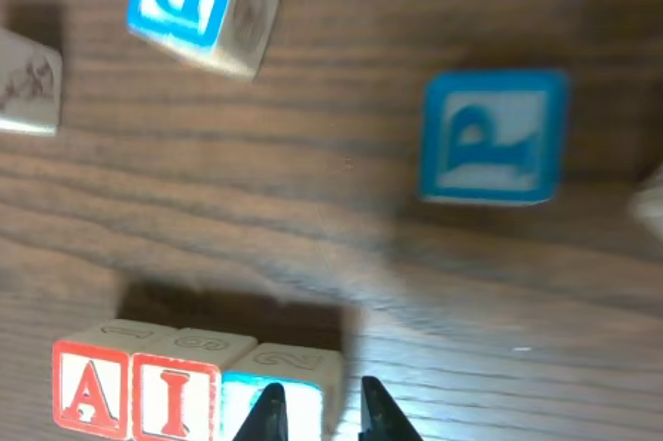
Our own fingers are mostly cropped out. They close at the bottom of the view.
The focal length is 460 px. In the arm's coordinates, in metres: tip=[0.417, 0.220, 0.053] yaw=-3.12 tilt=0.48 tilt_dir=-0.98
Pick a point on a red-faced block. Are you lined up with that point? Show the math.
Red-faced block: pixel (92, 355)
Where the gripper would land: (359, 353)
Gap right in the image ≈ -0.079 m
Gap up in the image ≈ 0.001 m
Image right, in the arm's axes = (cos(yaw), sin(yaw)) = (cos(-3.12), sin(-3.12)) = (-1.000, -0.022)
Image up, in the arm's axes = (-sin(yaw), cos(yaw)) = (0.022, -1.000)
Move = gap right × image right + gap up × image up = -0.079 × (-1.000, -0.022) + 0.001 × (0.022, -1.000) = (0.079, 0.001) m
Goal = tip + move = (0.417, 0.220) + (0.079, 0.001) = (0.496, 0.221) m
Length of the move = √(0.079² + 0.001²) = 0.079 m
Lined up (within 0.02 m)? 0.079 ≥ 0.02, so no
